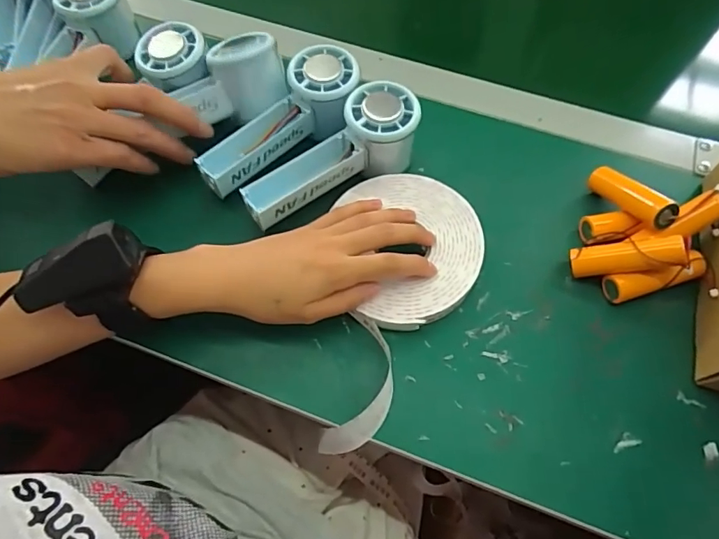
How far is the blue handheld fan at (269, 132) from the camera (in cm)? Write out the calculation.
Opposite edges: (353, 55), (219, 197)
Real size ≈ 15.6 cm
Size in pixels = sqrt((353 - 219)^2 + (197 - 55)^2) = 195 px
Focal length ≈ 480 px
Depth = focal length * real size / size in pixels = 480 * 15.6 / 195 = 38.4 cm
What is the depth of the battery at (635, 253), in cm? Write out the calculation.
Opposite edges: (569, 262), (687, 250)
Real size ≈ 8.6 cm
Size in pixels = sqrt((687 - 569)^2 + (262 - 250)^2) = 119 px
Depth = focal length * real size / size in pixels = 480 * 8.6 / 119 = 34.7 cm
